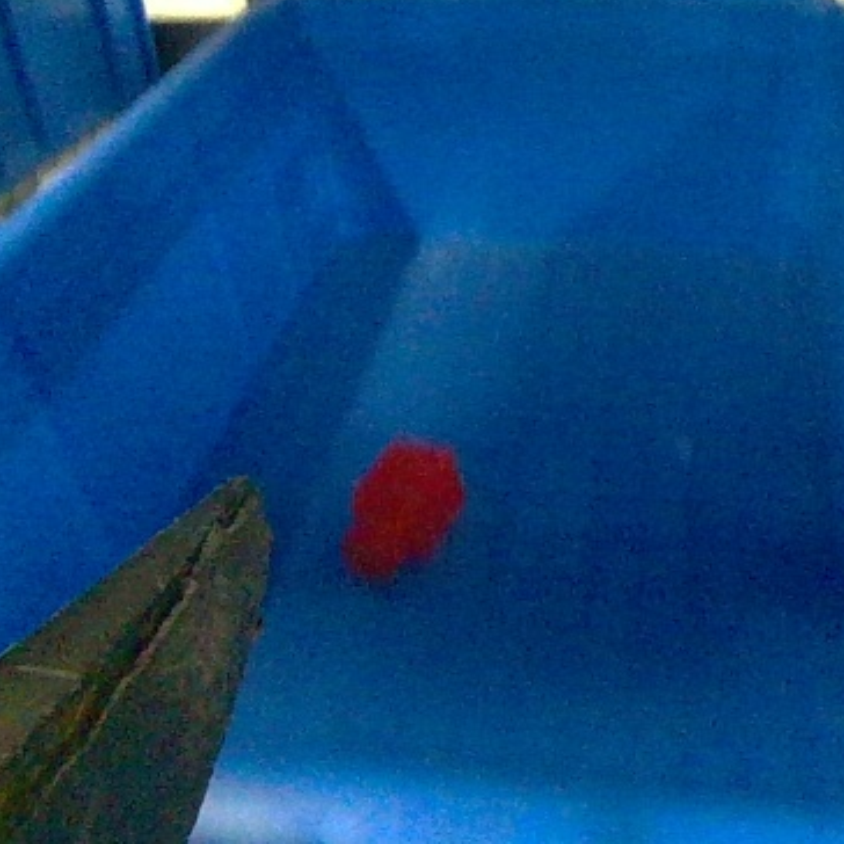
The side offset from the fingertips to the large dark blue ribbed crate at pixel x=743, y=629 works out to 6.6 centimeters to the right.
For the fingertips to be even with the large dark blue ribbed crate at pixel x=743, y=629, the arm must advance 19.1 centimeters.
